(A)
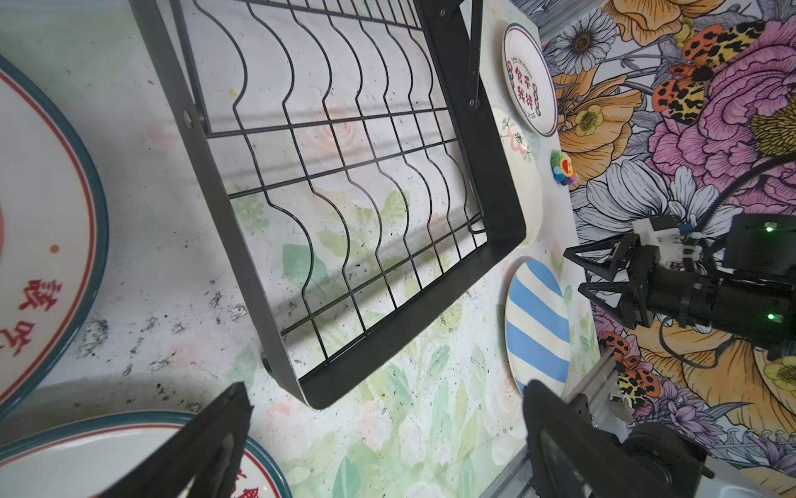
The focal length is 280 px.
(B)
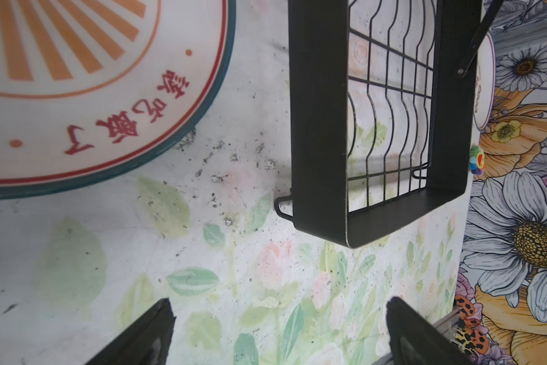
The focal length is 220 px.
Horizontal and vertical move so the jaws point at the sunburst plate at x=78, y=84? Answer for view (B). left: 3.9 inches, then up: 3.2 inches
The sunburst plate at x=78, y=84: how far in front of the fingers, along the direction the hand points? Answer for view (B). 2.3 inches
